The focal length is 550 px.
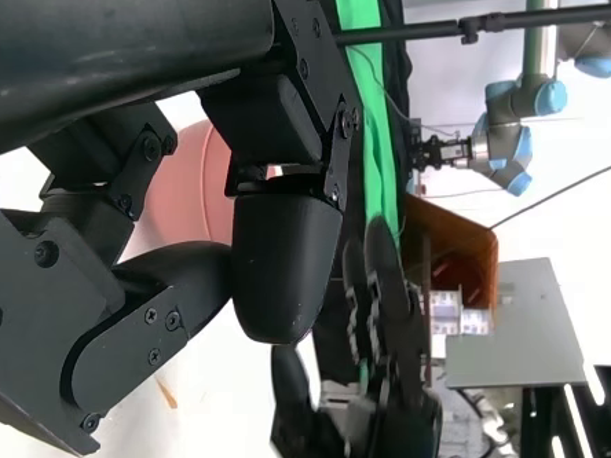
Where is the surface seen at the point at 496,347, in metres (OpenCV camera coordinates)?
(0.553, 0.342, 1.630)

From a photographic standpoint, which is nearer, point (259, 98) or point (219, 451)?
point (259, 98)

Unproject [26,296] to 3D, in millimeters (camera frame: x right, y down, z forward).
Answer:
(-43, 11, 84)

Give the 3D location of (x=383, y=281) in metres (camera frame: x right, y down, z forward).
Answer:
(0.040, 0.027, 0.289)

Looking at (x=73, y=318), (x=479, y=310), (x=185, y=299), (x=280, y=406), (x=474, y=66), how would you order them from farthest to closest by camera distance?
(x=474, y=66), (x=479, y=310), (x=280, y=406), (x=185, y=299), (x=73, y=318)

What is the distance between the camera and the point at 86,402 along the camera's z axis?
3.74 inches

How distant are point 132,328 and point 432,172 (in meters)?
2.097

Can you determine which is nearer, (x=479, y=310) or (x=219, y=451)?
(x=219, y=451)

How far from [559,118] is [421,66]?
538 millimetres

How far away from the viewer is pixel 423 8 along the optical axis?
175.4 centimetres

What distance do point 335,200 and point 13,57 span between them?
0.292 ft

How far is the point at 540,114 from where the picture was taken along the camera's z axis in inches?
49.48

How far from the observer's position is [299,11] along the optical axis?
4.58 inches

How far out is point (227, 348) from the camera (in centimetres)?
53.0

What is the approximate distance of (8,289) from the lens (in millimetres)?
81

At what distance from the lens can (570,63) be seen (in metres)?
1.884

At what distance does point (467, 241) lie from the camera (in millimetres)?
1229

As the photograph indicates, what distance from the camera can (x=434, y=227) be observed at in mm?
1316

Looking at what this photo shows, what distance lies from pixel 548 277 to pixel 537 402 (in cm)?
406.4

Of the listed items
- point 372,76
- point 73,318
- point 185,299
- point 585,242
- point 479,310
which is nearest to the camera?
point 73,318

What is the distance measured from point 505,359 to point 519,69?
1043 mm

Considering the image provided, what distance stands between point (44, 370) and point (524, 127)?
1403mm

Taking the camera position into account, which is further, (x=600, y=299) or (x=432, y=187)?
(x=600, y=299)
